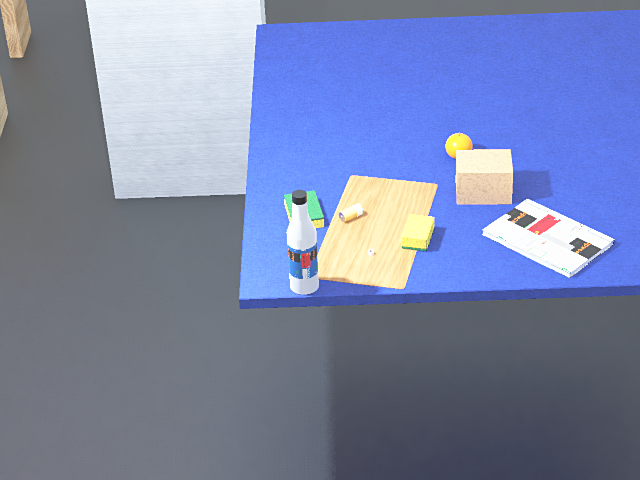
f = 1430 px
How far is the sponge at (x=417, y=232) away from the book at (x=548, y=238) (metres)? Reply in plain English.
approx 0.28 metres
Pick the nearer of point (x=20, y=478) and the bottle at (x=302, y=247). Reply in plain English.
Pretty sure it's the bottle at (x=302, y=247).
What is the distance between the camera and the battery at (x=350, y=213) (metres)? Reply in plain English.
Roughly 3.14 metres from the viewpoint.
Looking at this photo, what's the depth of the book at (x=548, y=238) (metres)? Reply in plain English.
Roughly 3.05 metres.
